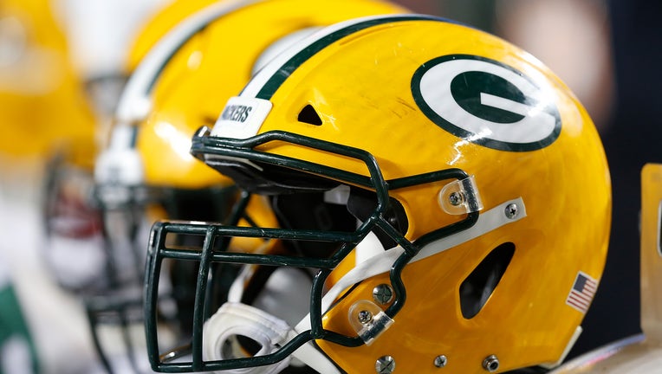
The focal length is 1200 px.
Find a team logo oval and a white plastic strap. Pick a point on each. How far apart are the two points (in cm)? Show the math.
Team logo oval: pixel (486, 103), depth ≈ 67.5 cm
White plastic strap: pixel (426, 251), depth ≈ 66.5 cm
Gap across the image ≈ 9.0 cm
Depth gap = 67.5 − 66.5 = 1.0 cm
Straight-line distance = √(gap across the image² + depth gap²) = √(9.0² + 1.0²) = 9.1 cm
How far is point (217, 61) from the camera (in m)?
0.940
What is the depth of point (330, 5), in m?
0.931
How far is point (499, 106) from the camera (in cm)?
67.6
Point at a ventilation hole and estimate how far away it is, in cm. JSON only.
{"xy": [484, 280], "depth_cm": 71.0}
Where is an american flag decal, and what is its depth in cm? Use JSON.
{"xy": [581, 292], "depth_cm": 71.1}
